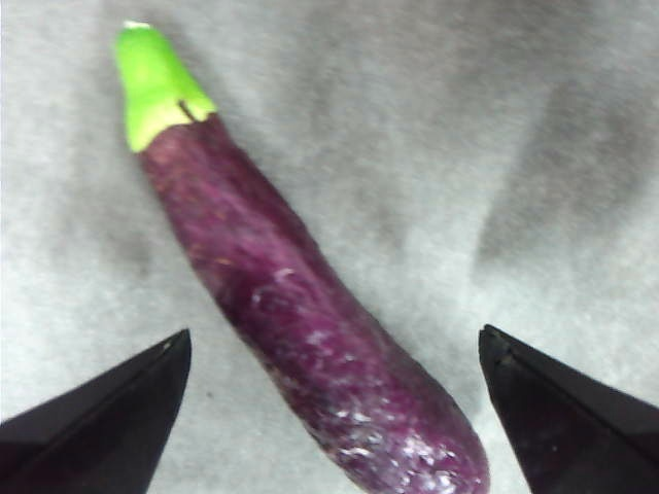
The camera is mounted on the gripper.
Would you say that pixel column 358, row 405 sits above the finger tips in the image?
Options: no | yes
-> no
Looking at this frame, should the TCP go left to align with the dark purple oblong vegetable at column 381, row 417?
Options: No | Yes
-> No
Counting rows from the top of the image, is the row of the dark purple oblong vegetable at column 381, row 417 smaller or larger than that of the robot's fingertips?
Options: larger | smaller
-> larger
